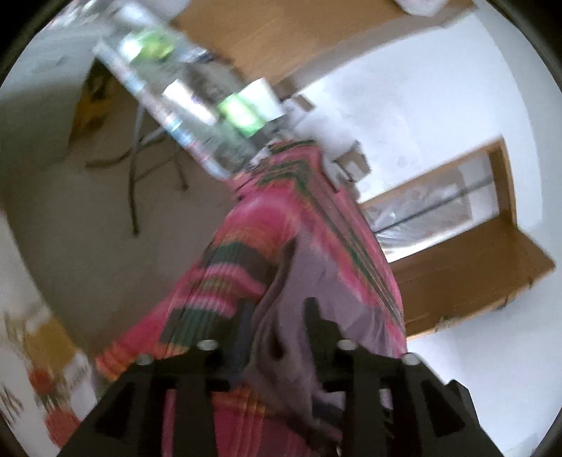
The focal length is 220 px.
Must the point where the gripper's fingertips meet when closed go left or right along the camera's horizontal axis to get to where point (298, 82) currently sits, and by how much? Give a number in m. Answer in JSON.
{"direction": "right", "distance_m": 0.120}

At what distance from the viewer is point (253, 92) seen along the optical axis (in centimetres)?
45.1

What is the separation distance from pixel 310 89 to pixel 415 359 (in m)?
1.556

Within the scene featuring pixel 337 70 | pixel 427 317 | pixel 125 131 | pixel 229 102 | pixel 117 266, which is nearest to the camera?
pixel 229 102

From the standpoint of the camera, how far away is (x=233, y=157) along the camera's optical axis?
0.399 meters

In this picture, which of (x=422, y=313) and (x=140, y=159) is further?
(x=422, y=313)

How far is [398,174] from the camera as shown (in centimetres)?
140.7

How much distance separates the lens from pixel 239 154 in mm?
413

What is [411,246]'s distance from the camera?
1962 mm

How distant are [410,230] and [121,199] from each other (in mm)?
2308

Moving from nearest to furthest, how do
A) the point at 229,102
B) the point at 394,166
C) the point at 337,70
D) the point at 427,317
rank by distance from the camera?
the point at 229,102, the point at 337,70, the point at 427,317, the point at 394,166

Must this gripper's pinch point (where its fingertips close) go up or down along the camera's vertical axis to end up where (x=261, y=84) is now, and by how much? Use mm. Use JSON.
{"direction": "up", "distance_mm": 455}

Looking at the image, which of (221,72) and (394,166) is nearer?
(221,72)

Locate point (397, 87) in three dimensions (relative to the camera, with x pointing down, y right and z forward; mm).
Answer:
(-1059, 795, 968)

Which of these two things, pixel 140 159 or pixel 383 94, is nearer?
pixel 140 159

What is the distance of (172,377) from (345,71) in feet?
5.204

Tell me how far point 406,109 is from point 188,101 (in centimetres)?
142.5

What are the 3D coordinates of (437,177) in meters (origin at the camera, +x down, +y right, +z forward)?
(-0.603, 1.388, 1.417)

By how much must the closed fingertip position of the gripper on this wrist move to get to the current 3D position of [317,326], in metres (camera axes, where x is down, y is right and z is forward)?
(0.005, 0.020, -0.030)

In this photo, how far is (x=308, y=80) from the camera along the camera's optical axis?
98.4 cm

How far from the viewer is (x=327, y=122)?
51.36 inches

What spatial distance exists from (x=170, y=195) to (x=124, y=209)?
0.252 metres

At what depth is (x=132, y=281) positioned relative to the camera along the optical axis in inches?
26.21

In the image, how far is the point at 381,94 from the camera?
1040mm

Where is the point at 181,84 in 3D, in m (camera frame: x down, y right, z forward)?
(-0.344, -0.206, 0.325)

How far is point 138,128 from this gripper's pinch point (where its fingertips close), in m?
0.709

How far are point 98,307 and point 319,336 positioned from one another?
0.797 meters
